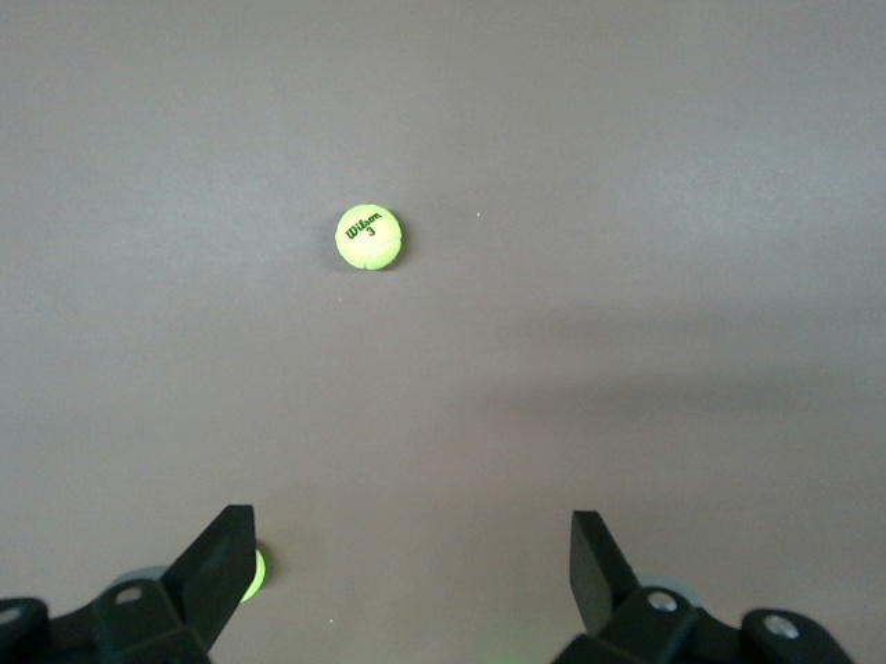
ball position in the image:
(368, 237)
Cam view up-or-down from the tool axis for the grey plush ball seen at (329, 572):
No grey plush ball in this image
